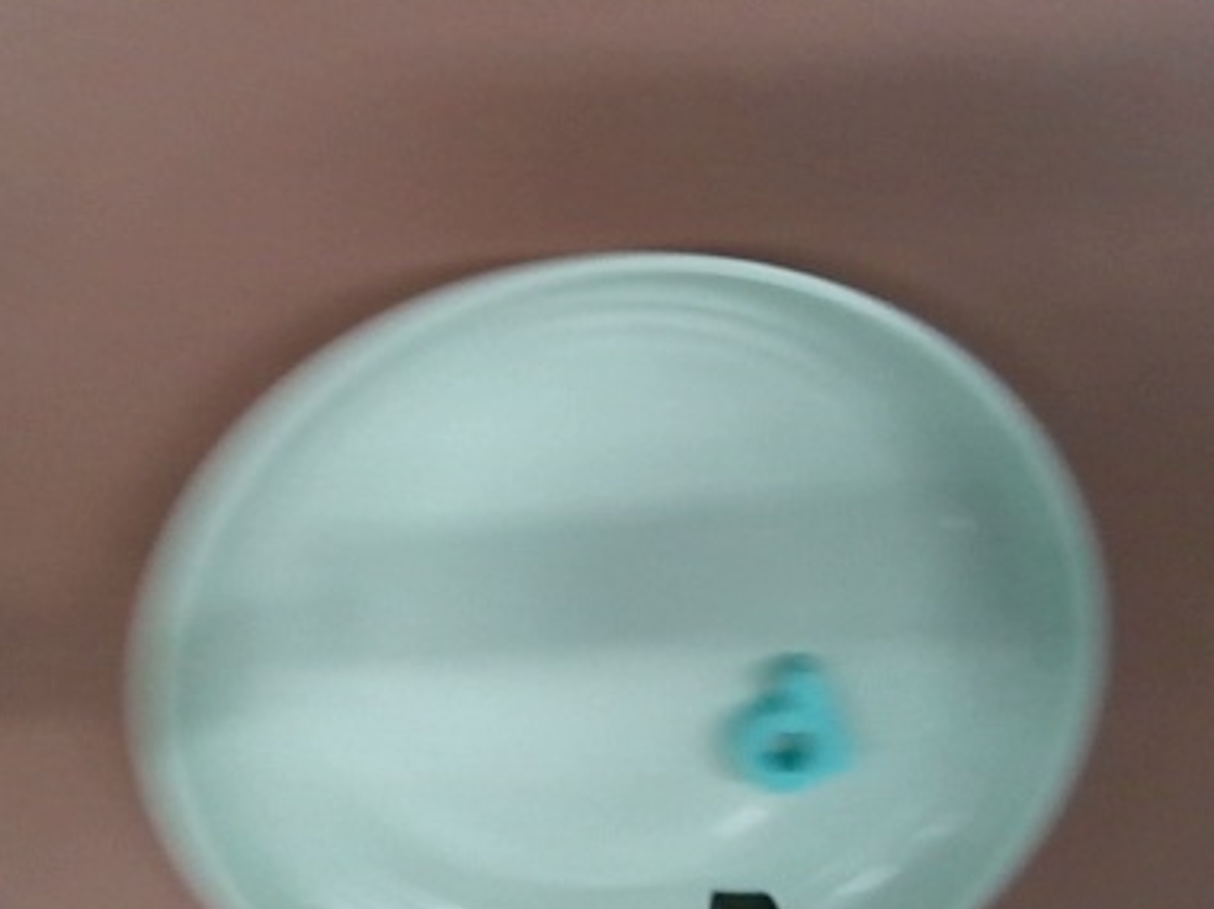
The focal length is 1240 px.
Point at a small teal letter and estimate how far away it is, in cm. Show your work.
Pixel: (789, 724)
Edge pixels: (727, 751), (841, 702)
Size in pixels = √((841 - 727)² + (751 - 702)²) = 124 px
Actual size ≈ 2.9 cm
Depth = focal length × actual size / size in pixels = 1240 × 2.9 / 124 = 29.0 cm
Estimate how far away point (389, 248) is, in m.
0.246
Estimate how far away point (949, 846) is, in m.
0.288
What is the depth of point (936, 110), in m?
0.238
